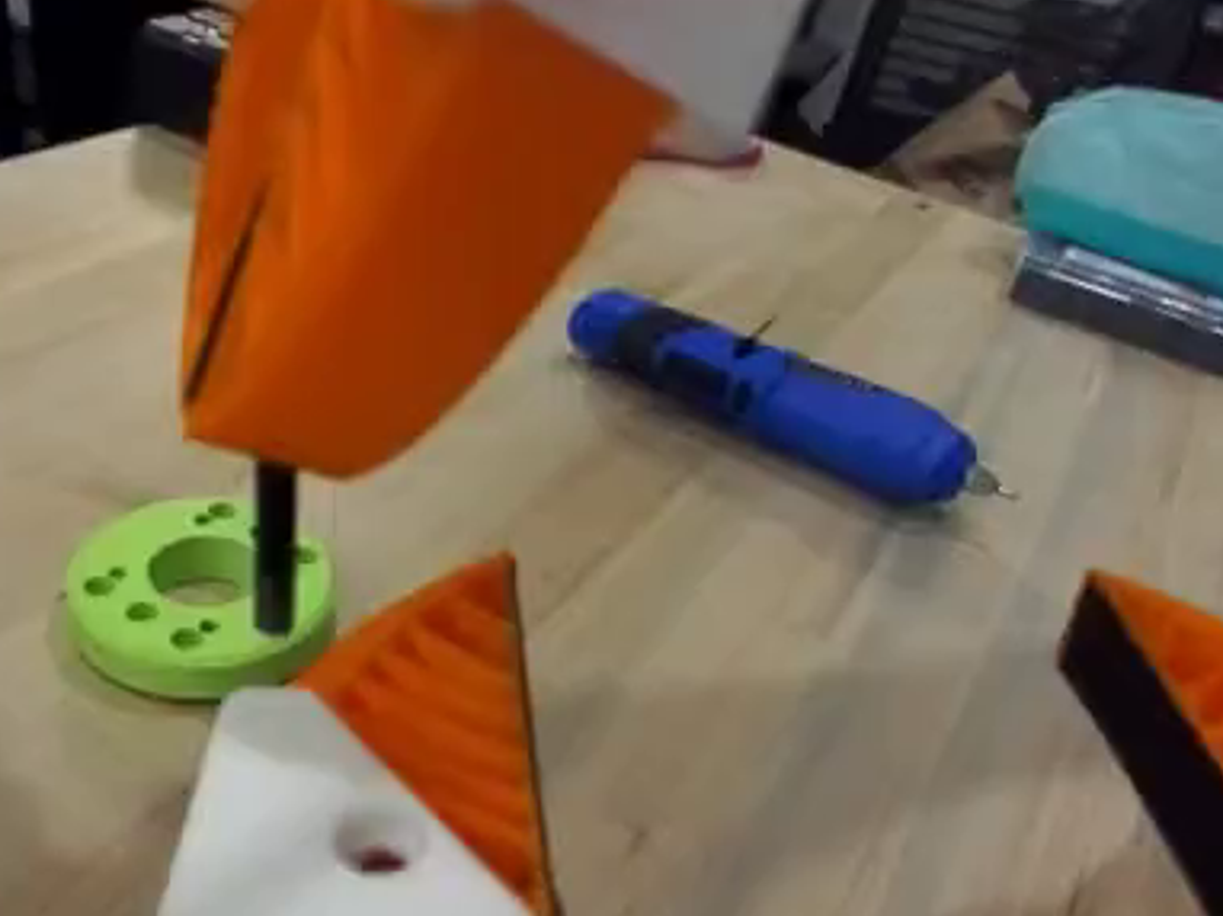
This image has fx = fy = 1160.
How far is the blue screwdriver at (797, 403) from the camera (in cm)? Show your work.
Actual size ≈ 22.5 cm
Endpoints: (578, 304), (997, 495)
Size in the image = √((997 − 578)² + (495 − 304)²) = 460 px
Distance from the camera = focal length × actual size ÷ size in the image = 1160 × 22.5 ÷ 460 = 56.7 cm
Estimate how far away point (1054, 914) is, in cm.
36.6
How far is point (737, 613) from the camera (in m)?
0.460
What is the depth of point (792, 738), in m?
0.409
